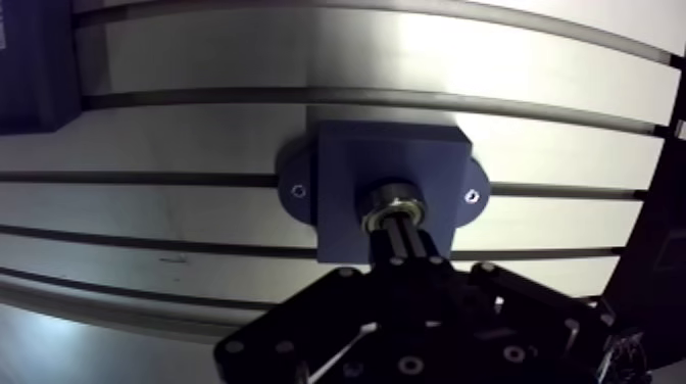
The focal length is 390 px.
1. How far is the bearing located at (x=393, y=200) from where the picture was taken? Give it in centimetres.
18.3 centimetres
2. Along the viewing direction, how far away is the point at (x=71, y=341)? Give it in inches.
11.5 inches
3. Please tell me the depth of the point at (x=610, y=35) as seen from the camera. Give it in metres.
0.173 metres
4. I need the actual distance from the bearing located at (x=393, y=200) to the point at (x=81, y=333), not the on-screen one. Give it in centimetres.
29.4 centimetres
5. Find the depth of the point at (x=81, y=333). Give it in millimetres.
281 millimetres
